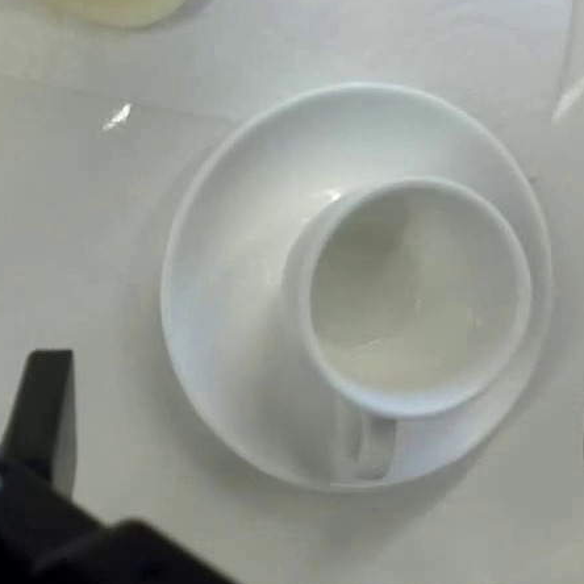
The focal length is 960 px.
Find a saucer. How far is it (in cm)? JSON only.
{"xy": [358, 134], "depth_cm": 28.9}
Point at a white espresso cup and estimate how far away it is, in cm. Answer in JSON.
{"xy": [405, 296], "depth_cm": 29.9}
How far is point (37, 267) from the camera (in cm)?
28.7
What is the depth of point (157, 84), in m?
0.289
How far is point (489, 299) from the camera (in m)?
0.262
